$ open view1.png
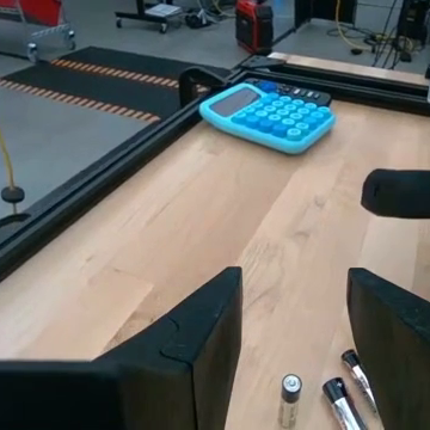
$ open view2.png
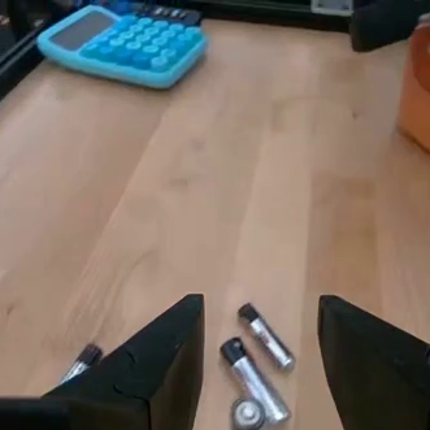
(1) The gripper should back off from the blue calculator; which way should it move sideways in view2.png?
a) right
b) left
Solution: a)
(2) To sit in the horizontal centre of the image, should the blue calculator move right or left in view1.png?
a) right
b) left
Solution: b)
